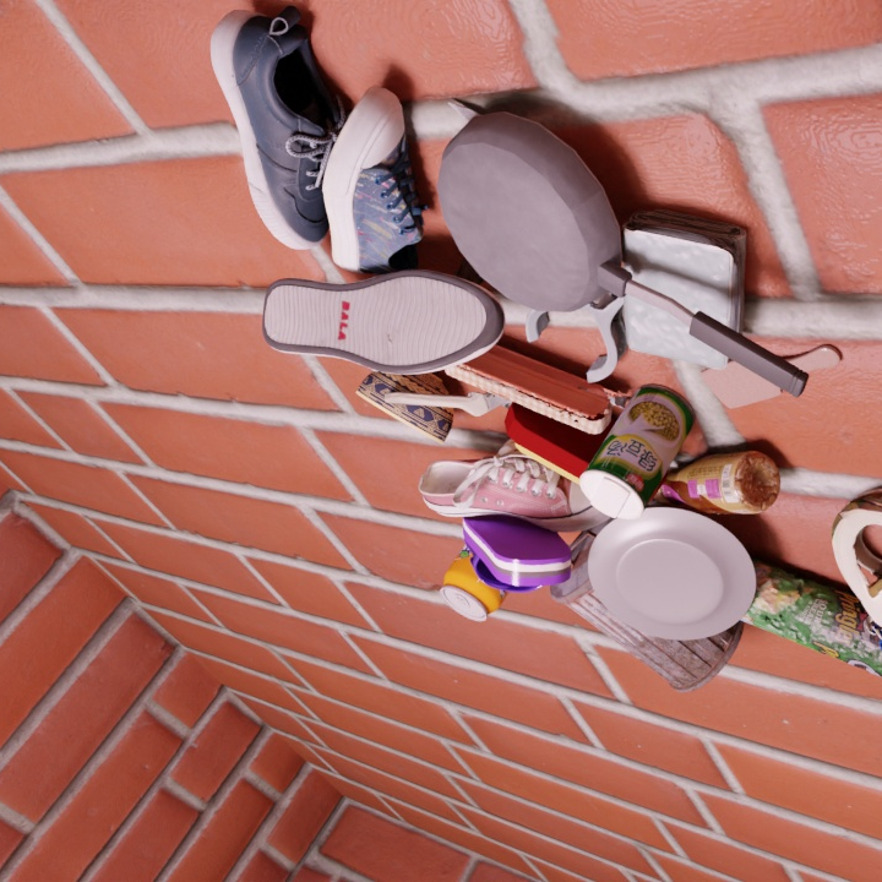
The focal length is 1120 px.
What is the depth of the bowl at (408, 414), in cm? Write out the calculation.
Edges: (362, 380), (451, 425)
Real size across the view ≈ 11.2 cm
Size in pixels = √((451 - 362)² + (425 - 380)²) = 100 px
Depth = focal length · real size / size in pixels = 1120 · 11.2 / 100 = 125.4 cm
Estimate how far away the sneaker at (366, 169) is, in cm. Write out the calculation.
Edges: (369, 89), (396, 270)
Real size across the view ≈ 16.5 cm
Size in pixels = √((396 - 369)² + (270 - 89)²) = 183 px
Depth = focal length · real size / size in pixels = 1120 · 16.5 / 183 = 101.0 cm
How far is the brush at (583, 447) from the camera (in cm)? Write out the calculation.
Edges: (504, 421), (667, 470)
Real size across the view ≈ 17.3 cm
Size in pixels = √((667 - 504)² + (470 - 421)²) = 170 px
Depth = focal length · real size / size in pixels = 1120 · 17.3 / 170 = 114.0 cm
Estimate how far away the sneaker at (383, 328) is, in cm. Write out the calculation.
Edges: (262, 332), (504, 315)
Real size across the view ≈ 23.8 cm
Size in pixels = √((504 - 262)² + (332 - 315)²) = 243 px
Depth = focal length · real size / size in pixels = 1120 · 23.8 / 243 = 109.7 cm
